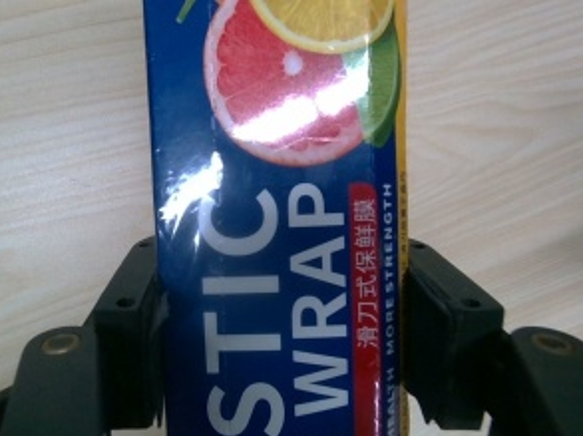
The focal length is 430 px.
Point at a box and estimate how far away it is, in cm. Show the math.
Location: (277, 92)
Edge pixels: (157, 240), (404, 236)
Apparent size = √((404 − 157)² + (240 − 236)²) = 247 px
Actual size ≈ 4.6 cm
Distance = focal length × actual size ÷ apparent size = 430 × 4.6 ÷ 247 = 8.0 cm
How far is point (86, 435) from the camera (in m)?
0.051
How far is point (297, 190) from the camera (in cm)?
8.0
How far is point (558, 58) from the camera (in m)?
0.286
